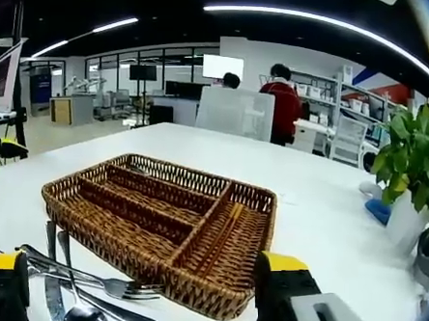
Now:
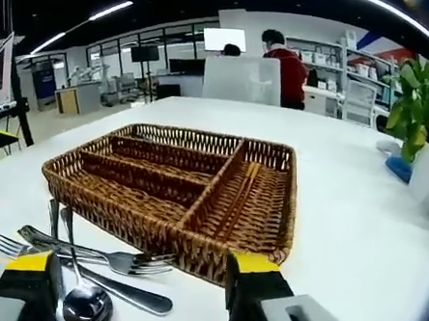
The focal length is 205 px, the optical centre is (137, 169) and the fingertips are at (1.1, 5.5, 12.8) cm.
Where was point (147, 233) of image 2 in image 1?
[140, 265]
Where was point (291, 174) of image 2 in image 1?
[270, 218]
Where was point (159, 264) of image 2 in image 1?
[149, 292]
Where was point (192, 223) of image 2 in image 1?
[179, 259]
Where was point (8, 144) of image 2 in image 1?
[15, 156]
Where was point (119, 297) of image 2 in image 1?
[113, 317]
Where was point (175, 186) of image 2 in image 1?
[165, 223]
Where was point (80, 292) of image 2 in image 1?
[80, 311]
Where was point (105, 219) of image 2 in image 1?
[101, 247]
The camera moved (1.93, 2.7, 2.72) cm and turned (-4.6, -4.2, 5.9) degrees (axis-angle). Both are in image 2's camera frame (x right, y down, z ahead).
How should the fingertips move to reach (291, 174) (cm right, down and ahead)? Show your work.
In image 1: (270, 218)
Lens distortion: too large to triangulate
Depth ~ 21.2 cm
Right of the camera ~ 20.0 cm
Down from the camera ~ 0.7 cm
From the fingertips = (right, down, depth) - fingertips = (20.0, 0.7, 21.2) - (1.1, 5.5, 12.8) = (18.9, -4.8, 8.4) cm
Is that point where the fingertips would close? no
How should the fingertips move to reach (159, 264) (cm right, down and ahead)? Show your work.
In image 1: (149, 292)
Lens distortion: large, but it has little effect on this depth
Without the rotation = (149, 292) rotated by (4.6, 4.2, -5.9) degrees = (175, 269)
Disparity in x = 175 - 159 = 16 px
Pixels from centre = 175 - 137 = 38 px
Depth = (focal length * move right - pixels from centre * move ahead) / disparity = (205 * 1.93 - 38 * 2.72) / 16 = (395.65 - 103.36) / 16 = 292.29 / 16 = 18.3 cm
Right of the camera ~ 2.2 cm
Down from the camera ~ 9.3 cm
From the fingertips = (right, down, depth) - fingertips = (2.2, 9.3, 18.3) - (1.1, 5.5, 12.8) = (1.1, 3.8, 5.5) cm
Is that point where the fingertips would close? no
